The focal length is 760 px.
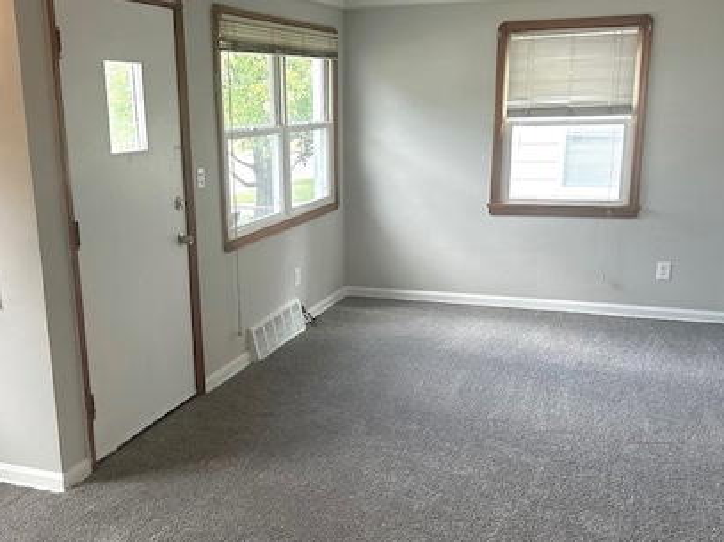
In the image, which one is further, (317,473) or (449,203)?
(449,203)

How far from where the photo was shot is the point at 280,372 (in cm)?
436

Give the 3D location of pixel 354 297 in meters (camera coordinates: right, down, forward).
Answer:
(-0.06, 0.21, 6.02)

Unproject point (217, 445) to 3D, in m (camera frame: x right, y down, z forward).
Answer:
(-0.66, 0.80, 3.42)

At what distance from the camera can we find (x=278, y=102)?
185 inches

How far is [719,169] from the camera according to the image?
514cm

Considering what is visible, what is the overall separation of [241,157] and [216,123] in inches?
15.6

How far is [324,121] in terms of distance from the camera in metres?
5.50

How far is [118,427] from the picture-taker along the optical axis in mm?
3338

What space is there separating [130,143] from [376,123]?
274 cm

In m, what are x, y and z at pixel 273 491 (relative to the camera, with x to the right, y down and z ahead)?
(-0.36, 0.89, 3.01)

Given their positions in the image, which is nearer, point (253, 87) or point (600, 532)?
point (600, 532)

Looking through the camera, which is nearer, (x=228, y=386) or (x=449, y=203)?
(x=228, y=386)

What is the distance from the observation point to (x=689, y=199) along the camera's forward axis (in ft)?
17.1

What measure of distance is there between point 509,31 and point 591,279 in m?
1.82

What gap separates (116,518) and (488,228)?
11.9ft

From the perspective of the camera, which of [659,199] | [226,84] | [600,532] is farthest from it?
[659,199]

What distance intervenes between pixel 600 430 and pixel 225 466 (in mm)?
1747

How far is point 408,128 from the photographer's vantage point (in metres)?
5.68

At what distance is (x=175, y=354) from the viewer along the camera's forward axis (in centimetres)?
375

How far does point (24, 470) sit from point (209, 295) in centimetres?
135

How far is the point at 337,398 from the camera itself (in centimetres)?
397

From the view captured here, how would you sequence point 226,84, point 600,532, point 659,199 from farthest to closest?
point 659,199 > point 226,84 > point 600,532
